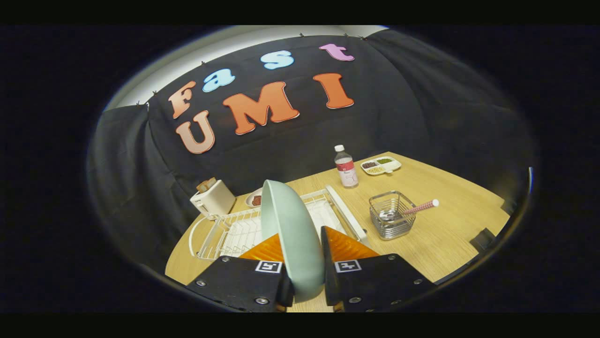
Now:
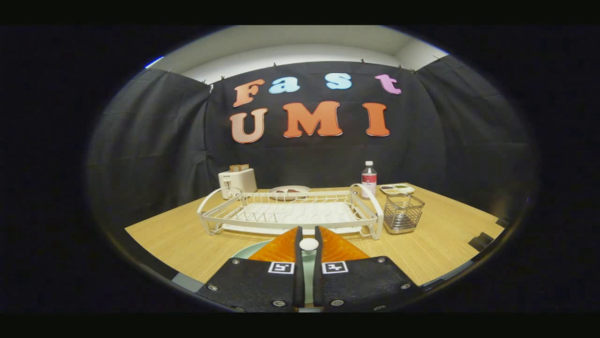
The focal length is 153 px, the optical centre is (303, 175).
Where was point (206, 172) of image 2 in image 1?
[184, 192]
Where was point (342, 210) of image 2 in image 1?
[324, 213]
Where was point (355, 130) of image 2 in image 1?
[312, 106]
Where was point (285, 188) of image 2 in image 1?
[262, 191]
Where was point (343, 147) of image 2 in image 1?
[306, 128]
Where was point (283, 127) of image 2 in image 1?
[232, 125]
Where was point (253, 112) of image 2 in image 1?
[195, 118]
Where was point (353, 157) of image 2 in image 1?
[321, 137]
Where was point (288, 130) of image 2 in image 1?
[239, 126]
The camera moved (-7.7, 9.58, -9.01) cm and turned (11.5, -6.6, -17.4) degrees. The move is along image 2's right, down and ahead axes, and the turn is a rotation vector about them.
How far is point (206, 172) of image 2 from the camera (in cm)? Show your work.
Same point in image 1: (184, 192)
Lens distortion: too large to triangulate
Estimated depth ≈ 95.8 cm
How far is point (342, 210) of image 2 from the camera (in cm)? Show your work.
Same point in image 1: (324, 213)
Lens distortion: too large to triangulate
Estimated depth ≈ 48.8 cm
